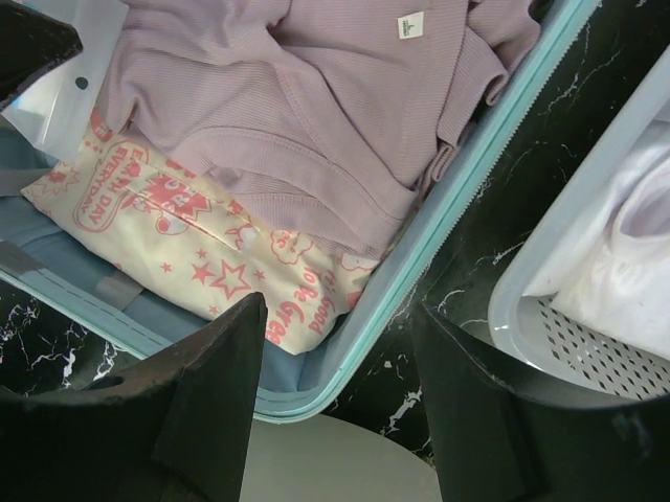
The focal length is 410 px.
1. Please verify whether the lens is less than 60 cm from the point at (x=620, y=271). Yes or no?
Yes.
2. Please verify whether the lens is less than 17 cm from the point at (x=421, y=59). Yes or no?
No.
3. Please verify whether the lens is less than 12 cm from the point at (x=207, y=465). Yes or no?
Yes.
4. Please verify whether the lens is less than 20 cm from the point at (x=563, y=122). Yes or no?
No.
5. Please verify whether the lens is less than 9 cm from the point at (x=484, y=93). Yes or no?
No.
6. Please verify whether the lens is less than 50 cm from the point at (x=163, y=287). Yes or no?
Yes.
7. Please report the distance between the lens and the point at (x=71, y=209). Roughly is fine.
Approx. 29 cm.
